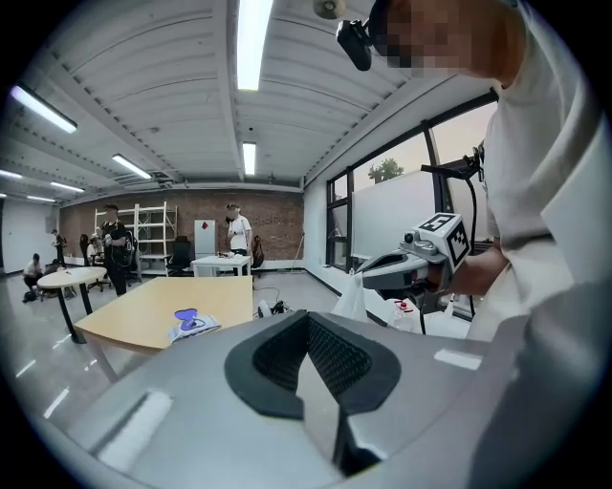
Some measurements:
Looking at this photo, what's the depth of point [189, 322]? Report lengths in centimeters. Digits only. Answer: 49.7
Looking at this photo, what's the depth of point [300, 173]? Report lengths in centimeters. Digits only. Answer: 404.6
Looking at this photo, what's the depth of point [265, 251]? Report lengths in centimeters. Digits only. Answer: 457.1
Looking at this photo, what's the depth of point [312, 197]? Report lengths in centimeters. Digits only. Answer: 419.9
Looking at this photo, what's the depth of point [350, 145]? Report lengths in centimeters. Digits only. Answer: 220.8
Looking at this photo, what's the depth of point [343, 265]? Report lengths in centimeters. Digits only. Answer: 343.6
